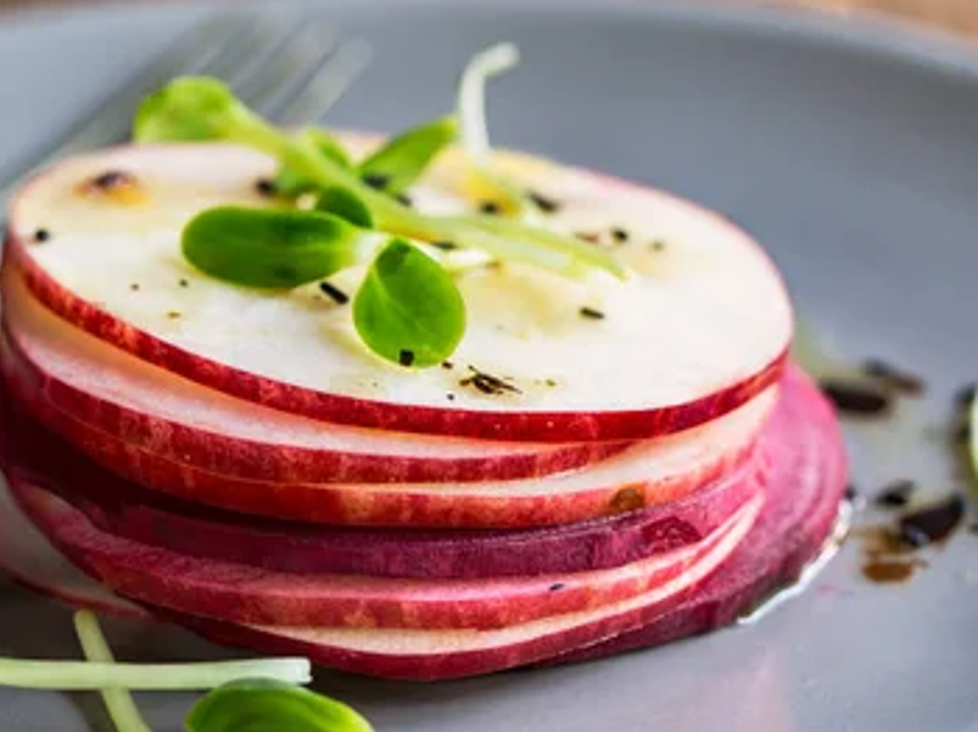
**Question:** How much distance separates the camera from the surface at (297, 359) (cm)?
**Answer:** 31.6 cm

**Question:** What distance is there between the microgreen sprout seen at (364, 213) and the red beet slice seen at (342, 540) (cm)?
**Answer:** 3.4 cm

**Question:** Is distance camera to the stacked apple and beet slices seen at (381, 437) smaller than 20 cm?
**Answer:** no

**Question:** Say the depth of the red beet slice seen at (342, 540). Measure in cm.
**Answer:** 31.2 cm

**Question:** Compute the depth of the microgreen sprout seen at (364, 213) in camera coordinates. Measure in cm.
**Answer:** 33.2 cm

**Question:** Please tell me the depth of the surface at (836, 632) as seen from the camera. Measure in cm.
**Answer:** 32.0 cm

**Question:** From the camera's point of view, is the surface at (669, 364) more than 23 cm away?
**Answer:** yes

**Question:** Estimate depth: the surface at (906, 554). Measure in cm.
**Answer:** 33.2 cm

